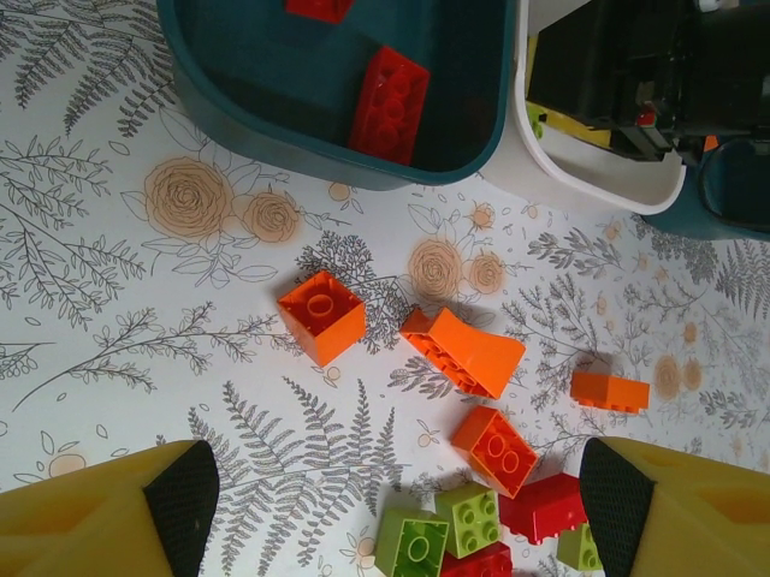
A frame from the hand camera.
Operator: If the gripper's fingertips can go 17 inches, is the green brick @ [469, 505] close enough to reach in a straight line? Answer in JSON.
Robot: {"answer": true}
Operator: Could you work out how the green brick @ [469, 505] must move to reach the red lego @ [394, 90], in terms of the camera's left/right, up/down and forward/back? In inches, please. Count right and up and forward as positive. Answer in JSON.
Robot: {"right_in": -1.8, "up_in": 9.4, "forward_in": -0.5}
